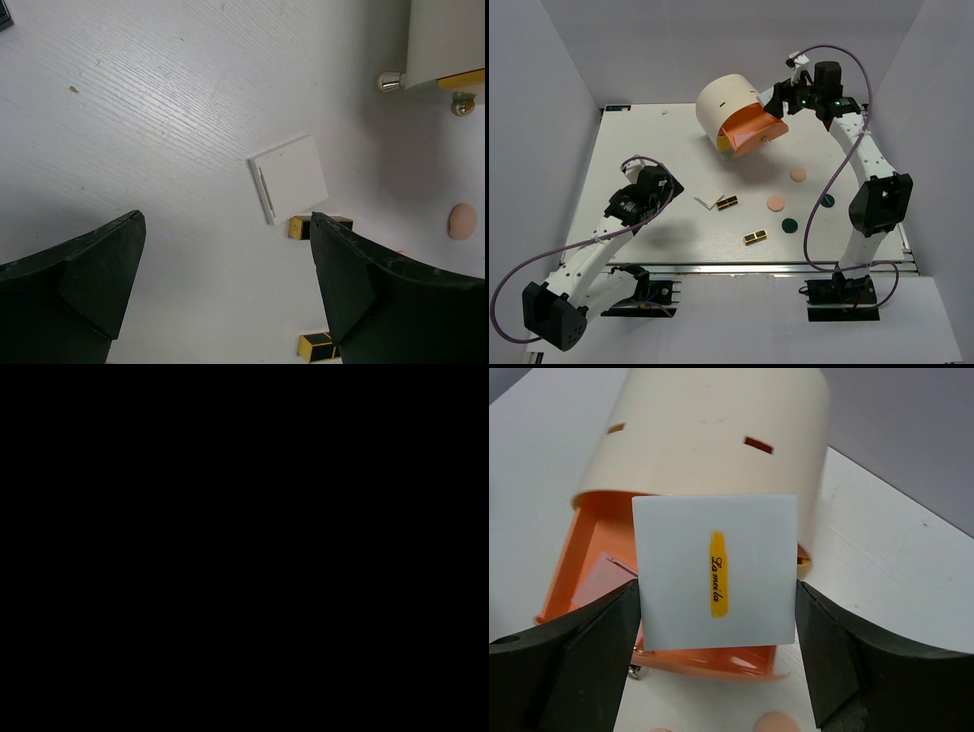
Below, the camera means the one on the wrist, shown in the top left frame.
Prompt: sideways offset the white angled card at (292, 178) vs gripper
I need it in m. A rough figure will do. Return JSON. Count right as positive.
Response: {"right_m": 0.06}

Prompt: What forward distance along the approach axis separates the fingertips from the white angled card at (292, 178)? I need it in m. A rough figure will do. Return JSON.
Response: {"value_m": 0.12}

